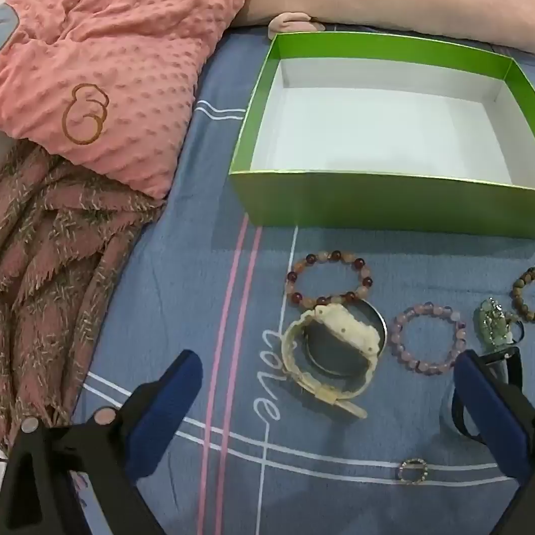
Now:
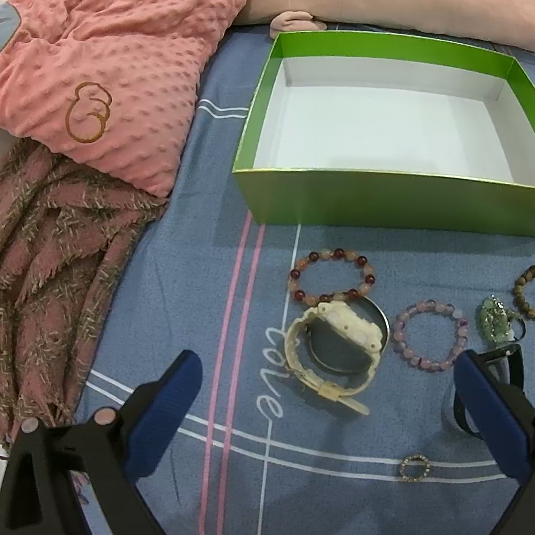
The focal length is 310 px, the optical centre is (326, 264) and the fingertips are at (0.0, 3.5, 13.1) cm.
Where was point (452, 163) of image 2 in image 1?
[449, 165]
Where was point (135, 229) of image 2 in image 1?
[132, 231]
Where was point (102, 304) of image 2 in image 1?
[99, 307]
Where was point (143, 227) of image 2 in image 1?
[139, 229]
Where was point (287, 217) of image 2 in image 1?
[284, 219]
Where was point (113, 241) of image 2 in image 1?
[110, 243]
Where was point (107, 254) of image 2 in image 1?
[104, 256]
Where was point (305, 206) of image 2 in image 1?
[303, 208]
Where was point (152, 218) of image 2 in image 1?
[149, 220]
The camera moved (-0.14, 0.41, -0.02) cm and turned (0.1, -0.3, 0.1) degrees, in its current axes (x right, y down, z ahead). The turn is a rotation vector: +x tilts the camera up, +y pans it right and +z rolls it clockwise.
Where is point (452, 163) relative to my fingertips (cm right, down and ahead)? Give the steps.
Match in image 1: (449, 165)
Lens distortion: too large to triangulate
Depth by eye ≈ 27.6 cm
Right of the camera ≈ 12.4 cm
Down from the camera ≈ -9.9 cm
From the fingertips = (right, down, depth) - fingertips = (12.4, -9.9, 27.6) - (0.0, 3.5, 13.1) = (12.4, -13.4, 14.5) cm
Is that point where the fingertips would close? no
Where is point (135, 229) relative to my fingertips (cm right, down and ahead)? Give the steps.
Match in image 1: (132, 231)
Lens distortion: too large to triangulate
Depth by eye ≈ 24.4 cm
Right of the camera ≈ -17.5 cm
Down from the camera ≈ -3.3 cm
From the fingertips = (right, down, depth) - fingertips = (-17.5, -3.3, 24.4) - (0.0, 3.5, 13.1) = (-17.5, -6.8, 11.3) cm
Is that point where the fingertips would close? no
